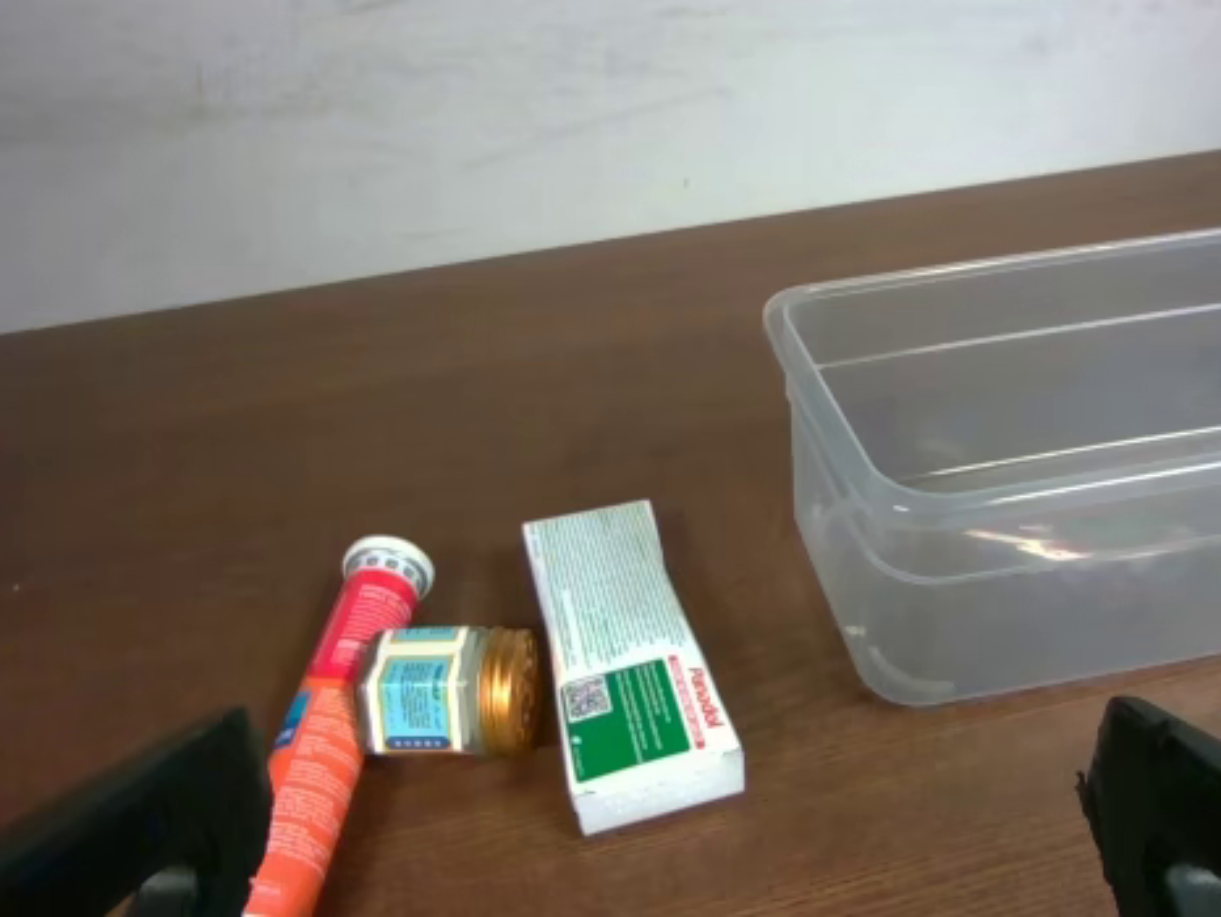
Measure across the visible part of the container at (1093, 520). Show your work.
Real size ≈ 15.6 cm
Opposite edges: (1140, 243), (1200, 652)
Apparent size = √((1200 − 1140)² + (652 − 243)²) = 413 px
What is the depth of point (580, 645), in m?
0.278
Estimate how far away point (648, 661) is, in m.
0.271
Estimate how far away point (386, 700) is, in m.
0.261
